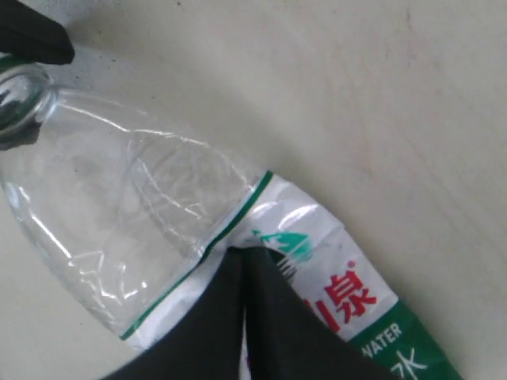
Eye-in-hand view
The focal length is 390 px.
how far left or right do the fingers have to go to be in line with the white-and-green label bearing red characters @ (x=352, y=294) 2.7 centimetres to the right
